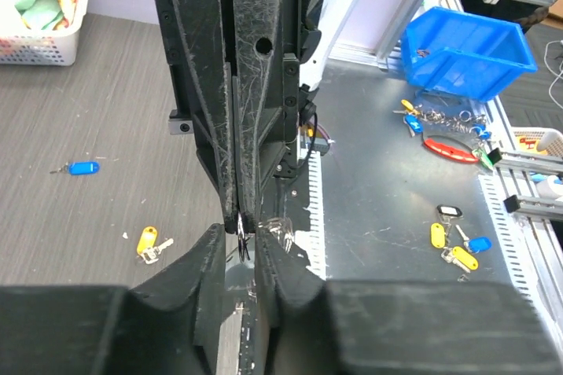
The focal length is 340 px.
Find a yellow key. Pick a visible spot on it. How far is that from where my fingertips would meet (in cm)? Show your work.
Where the fingertips would meet: at (238, 230), depth ≈ 14.9 cm
Yellow key: at (462, 255), depth ≈ 58.8 cm
Ahead = object depth - fingertip depth = 58.8 - 14.9 = 43.9 cm
Right of the fingertips ≈ 38.5 cm
Down from the fingertips ≈ 9.8 cm
Total distance = √(ahead² + right² + down²) = √(43.9² + 38.5² + 9.8²) = 59.2 cm
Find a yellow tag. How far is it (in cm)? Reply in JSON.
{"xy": [149, 233], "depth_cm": 53.2}
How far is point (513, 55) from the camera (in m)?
0.755
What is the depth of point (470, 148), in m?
0.721
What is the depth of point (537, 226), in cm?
65.3
